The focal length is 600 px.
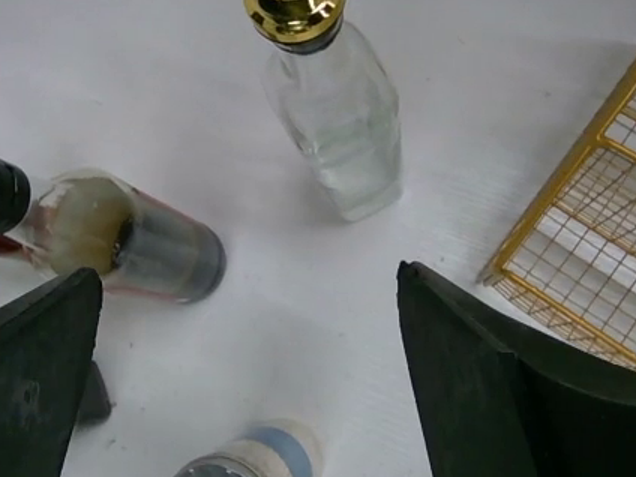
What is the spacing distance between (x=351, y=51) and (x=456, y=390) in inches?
6.08

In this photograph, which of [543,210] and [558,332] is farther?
[558,332]

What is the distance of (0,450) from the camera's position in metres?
0.093

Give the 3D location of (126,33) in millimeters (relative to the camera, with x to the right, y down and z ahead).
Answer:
(-170, -182, 503)

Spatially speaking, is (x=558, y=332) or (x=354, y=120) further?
(x=558, y=332)

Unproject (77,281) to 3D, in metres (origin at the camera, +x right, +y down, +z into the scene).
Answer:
(-0.055, 0.010, 0.131)

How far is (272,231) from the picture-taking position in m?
0.453

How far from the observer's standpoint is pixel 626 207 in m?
0.411

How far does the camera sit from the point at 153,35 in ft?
1.635

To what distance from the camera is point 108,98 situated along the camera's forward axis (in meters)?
0.495

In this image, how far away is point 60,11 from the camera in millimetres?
519

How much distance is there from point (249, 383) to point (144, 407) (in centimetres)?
8.5

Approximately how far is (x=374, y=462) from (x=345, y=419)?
3.3cm

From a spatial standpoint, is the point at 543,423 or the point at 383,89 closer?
the point at 543,423

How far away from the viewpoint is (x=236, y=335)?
445 mm

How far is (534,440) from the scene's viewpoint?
0.254ft

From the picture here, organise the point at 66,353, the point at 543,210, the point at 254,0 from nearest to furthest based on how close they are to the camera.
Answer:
the point at 66,353
the point at 254,0
the point at 543,210

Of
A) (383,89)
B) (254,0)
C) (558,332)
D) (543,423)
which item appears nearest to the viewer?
(543,423)

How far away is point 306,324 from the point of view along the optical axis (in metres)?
0.438

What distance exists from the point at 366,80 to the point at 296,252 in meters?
0.218

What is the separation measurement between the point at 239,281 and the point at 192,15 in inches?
9.23

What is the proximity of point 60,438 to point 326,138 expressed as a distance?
0.597 ft

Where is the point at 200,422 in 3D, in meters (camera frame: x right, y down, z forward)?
(-0.087, 0.135, 0.438)
